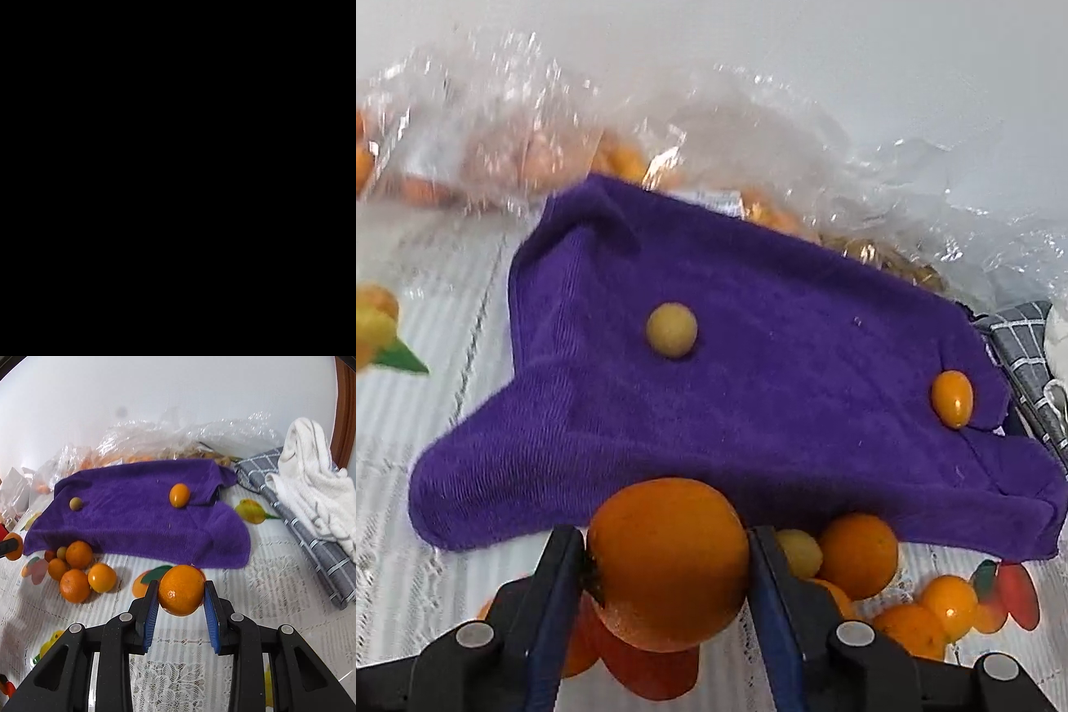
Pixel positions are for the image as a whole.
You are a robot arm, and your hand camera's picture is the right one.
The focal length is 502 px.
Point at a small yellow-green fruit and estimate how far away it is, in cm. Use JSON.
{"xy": [672, 329], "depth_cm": 24.6}
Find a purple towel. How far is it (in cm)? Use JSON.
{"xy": [751, 409], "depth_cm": 25.8}
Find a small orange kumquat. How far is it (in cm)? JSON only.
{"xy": [953, 397], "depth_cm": 30.3}
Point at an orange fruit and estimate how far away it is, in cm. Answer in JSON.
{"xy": [666, 564], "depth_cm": 9.9}
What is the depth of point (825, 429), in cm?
26.7
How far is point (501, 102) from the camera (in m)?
0.269
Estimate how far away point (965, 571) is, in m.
0.241
